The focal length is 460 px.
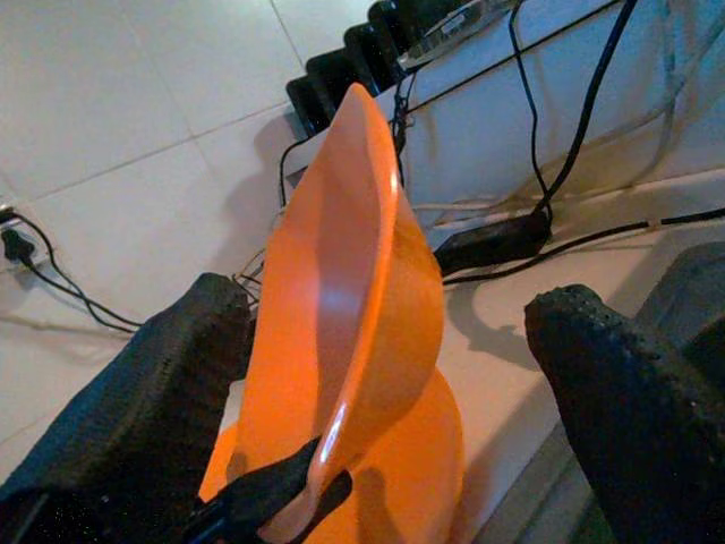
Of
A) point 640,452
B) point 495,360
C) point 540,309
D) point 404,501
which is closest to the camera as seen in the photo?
point 640,452

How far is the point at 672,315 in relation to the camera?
0.996 feet

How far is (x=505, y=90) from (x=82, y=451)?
1.617 ft

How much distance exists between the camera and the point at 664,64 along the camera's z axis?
0.359 metres

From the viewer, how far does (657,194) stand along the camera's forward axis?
0.414m

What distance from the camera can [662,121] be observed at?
1.271 ft

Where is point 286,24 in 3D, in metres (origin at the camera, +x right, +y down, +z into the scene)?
(-0.153, -0.482, 0.905)

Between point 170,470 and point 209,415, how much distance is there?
0.012 meters

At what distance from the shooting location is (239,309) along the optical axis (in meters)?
0.092

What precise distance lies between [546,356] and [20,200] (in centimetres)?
76.5

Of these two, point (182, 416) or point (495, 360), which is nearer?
point (182, 416)

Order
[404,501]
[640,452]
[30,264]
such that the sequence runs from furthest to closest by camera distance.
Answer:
[30,264], [404,501], [640,452]

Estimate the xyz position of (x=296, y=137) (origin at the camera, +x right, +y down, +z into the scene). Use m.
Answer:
(-0.130, -0.249, 0.893)

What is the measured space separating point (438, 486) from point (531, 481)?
0.160 feet

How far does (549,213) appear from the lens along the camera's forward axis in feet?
1.578

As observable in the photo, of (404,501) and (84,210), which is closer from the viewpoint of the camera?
(404,501)

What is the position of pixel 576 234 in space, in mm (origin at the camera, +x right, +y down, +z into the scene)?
(226, -31, 472)

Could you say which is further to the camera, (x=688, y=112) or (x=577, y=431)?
(x=688, y=112)

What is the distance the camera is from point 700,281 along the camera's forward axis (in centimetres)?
32.1

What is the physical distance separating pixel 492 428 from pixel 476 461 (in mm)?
27

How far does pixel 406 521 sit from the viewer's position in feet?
0.774

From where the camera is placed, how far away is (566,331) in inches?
3.39

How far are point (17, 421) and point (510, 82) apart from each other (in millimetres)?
758
